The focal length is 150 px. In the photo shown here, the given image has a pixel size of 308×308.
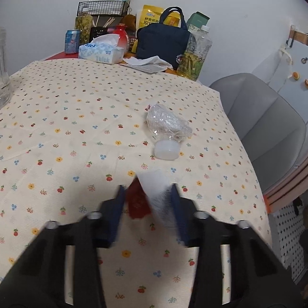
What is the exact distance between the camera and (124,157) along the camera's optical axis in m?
0.174

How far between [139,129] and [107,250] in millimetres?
168

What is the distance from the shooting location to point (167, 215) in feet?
0.341

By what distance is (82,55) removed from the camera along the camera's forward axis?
1.177 feet

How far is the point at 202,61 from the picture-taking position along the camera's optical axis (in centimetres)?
43.4

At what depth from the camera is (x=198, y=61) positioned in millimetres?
431

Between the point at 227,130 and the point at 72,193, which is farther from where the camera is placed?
the point at 227,130

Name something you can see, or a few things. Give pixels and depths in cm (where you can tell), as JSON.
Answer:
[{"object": "tissue box", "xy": [99, 53], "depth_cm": 35.0}, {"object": "flowered tablecloth", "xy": [64, 133], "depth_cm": 17.0}, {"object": "crushed clear plastic bottle", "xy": [167, 130]}]

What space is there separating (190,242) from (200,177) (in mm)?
132

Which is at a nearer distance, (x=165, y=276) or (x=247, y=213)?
(x=165, y=276)

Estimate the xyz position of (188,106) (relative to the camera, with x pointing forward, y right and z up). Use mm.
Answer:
(323, 82, 111)

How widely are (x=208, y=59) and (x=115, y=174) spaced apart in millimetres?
971

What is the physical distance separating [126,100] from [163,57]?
36.9 cm

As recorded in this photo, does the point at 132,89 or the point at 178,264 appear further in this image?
the point at 132,89

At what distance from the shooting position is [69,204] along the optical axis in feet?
0.389

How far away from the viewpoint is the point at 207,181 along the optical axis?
0.189 meters

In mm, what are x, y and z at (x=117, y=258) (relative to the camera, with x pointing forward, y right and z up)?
(101, -31, -92)

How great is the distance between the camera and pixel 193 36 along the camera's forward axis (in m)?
0.372
